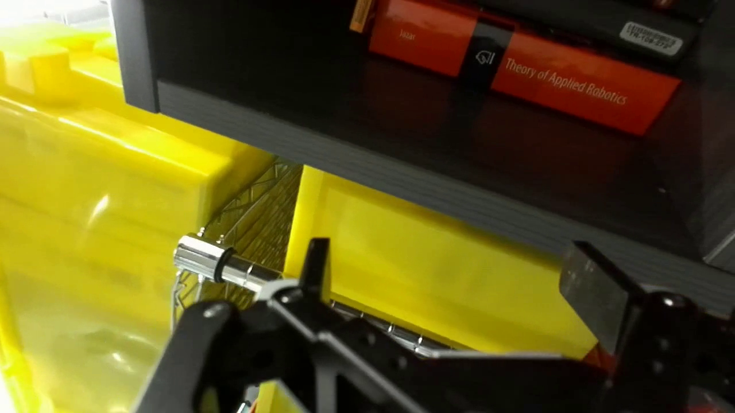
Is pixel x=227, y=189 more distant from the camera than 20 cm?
Yes.

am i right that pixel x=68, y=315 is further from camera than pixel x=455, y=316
Yes.

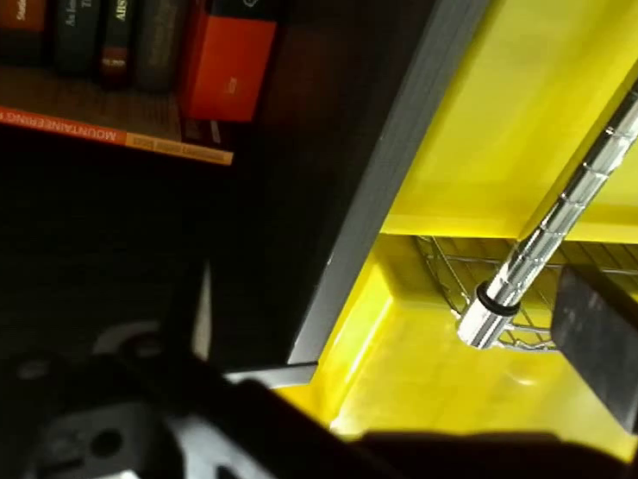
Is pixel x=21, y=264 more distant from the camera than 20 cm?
Yes.

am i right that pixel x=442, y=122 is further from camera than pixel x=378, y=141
Yes.

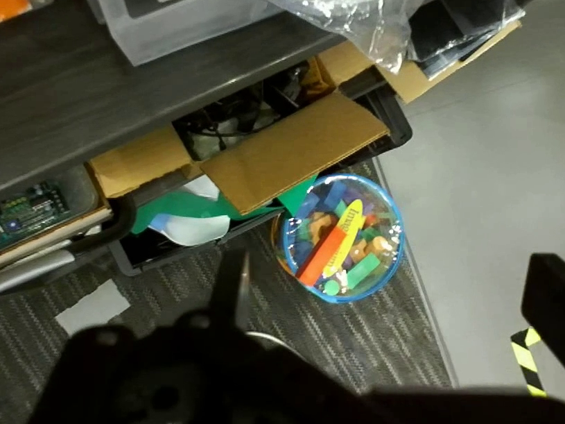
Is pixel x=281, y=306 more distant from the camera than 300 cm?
No.

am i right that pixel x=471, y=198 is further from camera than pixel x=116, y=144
Yes.

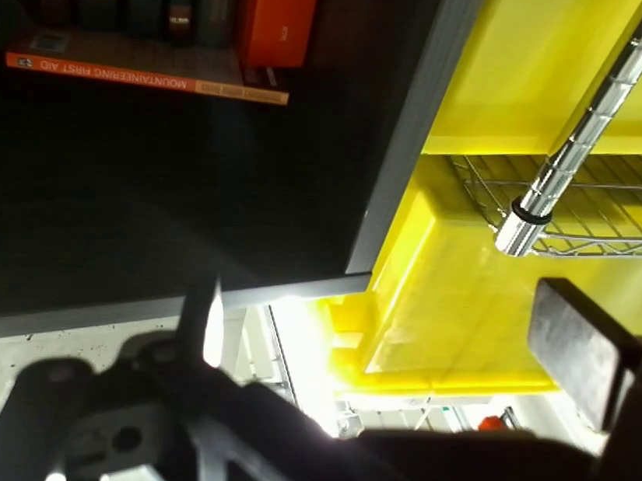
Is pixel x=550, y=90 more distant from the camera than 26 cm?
Yes.

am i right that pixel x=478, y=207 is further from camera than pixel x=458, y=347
No.

